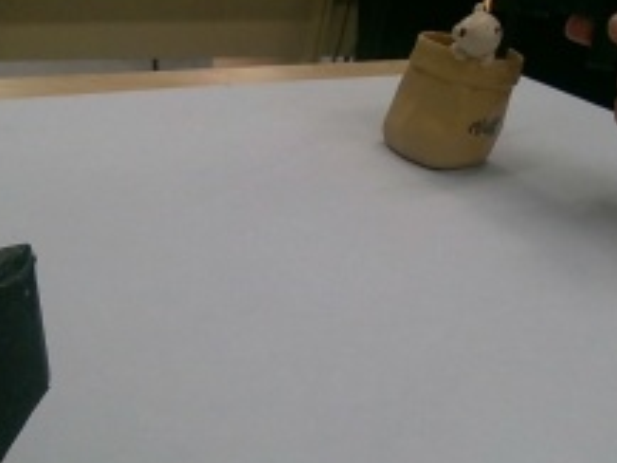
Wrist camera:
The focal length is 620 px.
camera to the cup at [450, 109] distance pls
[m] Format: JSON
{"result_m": 0.406}
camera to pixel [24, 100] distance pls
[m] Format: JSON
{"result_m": 0.398}
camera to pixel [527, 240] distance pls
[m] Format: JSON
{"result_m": 0.359}
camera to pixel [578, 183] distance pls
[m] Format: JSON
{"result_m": 0.459}
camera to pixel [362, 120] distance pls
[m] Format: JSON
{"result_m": 0.488}
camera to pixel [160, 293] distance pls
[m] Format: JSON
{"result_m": 0.249}
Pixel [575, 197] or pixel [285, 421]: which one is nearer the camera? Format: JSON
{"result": "pixel [285, 421]"}
